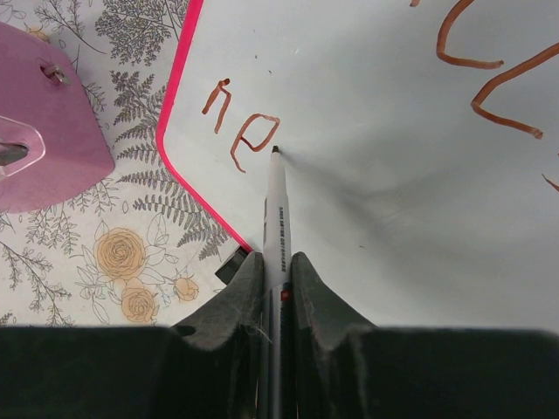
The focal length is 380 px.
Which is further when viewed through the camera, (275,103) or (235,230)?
(235,230)

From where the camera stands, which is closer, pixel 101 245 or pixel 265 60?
pixel 265 60

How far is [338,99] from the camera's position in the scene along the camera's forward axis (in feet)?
0.488

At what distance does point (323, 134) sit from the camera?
0.164 m

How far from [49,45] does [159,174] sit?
11.8cm

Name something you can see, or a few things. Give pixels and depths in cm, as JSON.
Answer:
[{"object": "white marker", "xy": [276, 209], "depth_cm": 14.7}]

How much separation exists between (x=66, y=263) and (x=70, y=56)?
0.518 feet

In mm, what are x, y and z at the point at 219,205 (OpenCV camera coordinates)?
(-40, -3, 253)

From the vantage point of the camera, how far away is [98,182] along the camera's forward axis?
28.6cm

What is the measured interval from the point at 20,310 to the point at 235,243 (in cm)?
17.9

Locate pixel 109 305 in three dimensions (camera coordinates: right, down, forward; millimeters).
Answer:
(-131, 74, 288)

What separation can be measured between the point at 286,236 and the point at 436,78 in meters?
0.073

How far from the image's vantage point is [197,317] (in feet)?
0.278

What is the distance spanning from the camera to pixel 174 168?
258 mm

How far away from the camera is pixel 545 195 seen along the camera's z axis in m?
0.122

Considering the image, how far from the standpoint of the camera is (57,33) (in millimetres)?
285

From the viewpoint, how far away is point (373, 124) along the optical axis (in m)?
0.146
